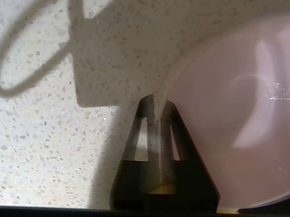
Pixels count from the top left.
- range to the pink bowl seen at (244, 105): 145 millimeters
- the spot at pixel (232, 81) depth value: 135 millimeters
- the spot at pixel (250, 138) range from camera: 154 millimeters
- the spot at pixel (265, 94) camera range: 142 millimeters
